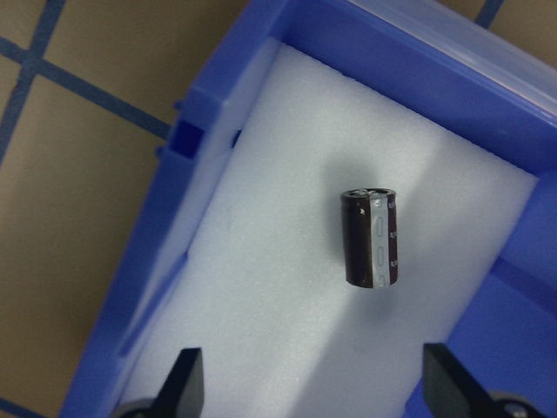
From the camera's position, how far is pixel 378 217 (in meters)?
0.245

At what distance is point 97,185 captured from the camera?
264mm

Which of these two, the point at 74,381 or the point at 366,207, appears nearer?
the point at 74,381

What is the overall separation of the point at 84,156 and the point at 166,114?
60 millimetres

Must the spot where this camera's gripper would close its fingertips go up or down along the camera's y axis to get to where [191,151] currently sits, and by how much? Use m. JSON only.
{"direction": "up", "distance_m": 0.081}

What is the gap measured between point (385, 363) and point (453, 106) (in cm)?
18.4

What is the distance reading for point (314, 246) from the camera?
27.3 cm

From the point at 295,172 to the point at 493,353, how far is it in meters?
0.171

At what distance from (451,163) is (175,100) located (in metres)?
0.183

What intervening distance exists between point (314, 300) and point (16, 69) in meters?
0.243

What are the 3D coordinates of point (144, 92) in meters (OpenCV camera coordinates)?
(-0.088, -0.072, 0.253)

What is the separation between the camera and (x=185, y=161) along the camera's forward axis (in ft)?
0.516

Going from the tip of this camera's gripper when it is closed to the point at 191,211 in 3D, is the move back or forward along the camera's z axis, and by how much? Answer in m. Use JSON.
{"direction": "forward", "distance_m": 0.038}

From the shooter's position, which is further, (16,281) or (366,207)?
(16,281)

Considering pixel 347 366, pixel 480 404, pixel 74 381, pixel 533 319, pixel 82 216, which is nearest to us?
pixel 480 404

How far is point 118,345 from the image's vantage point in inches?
7.01

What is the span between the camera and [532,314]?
24.1 cm

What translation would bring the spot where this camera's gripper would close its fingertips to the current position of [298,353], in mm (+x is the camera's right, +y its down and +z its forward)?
(0, 46, 129)

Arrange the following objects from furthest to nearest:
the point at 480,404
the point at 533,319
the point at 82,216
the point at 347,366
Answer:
the point at 347,366, the point at 82,216, the point at 533,319, the point at 480,404

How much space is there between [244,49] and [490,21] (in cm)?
17.5

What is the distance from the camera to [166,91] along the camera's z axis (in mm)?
253

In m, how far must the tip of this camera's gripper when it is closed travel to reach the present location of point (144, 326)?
0.097

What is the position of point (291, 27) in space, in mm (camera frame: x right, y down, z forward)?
(4, -101, 226)

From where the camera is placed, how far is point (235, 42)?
166 mm

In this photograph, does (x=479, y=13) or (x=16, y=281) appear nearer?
(x=479, y=13)

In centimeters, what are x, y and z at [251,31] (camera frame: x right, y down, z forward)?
(-1.3, -7.4, 17.0)

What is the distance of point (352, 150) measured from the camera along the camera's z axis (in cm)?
26.1
